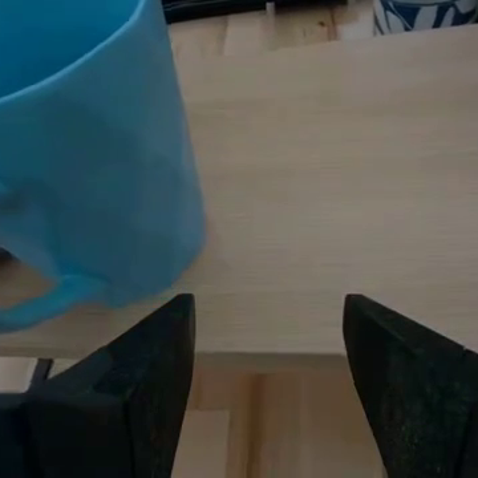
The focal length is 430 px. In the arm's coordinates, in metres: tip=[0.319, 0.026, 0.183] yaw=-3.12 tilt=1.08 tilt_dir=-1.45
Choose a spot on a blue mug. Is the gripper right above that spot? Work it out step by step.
Blue mug: at (37, 159)
Where the gripper would land: (293, 387)
Offset right in the image ≈ -0.051 m
Offset up in the image ≈ 0.025 m
Image right, in the arm's axes = (cos(yaw), sin(yaw)) = (cos(-3.12), sin(-3.12)) = (-1.000, -0.022)
Image up, in the arm's axes = (-sin(yaw), cos(yaw)) = (0.022, -1.000)
Move = offset right * image right + offset up * image up = -0.051 * (-1.000, -0.022) + 0.025 * (0.022, -1.000) = (0.052, -0.024) m
New position = tip + move = (0.319, 0.026) + (0.052, -0.024) = (0.371, 0.002) m
Distance to move = sqrt(0.052^2 + (-0.024)^2) = 0.057 m
Lined up (within 0.02 m)? 0.057 >= 0.02, so no
